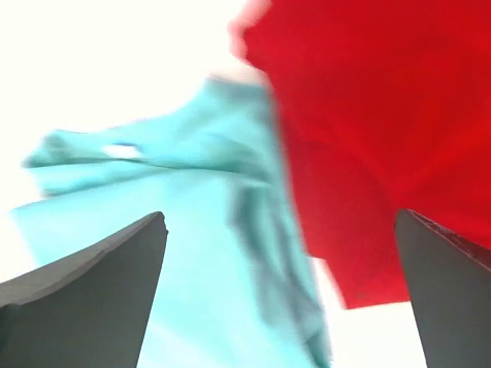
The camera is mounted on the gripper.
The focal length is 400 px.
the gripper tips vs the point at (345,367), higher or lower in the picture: Higher
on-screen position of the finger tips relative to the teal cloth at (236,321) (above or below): Above
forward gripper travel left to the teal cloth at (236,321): 2.1 cm
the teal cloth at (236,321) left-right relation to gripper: Left
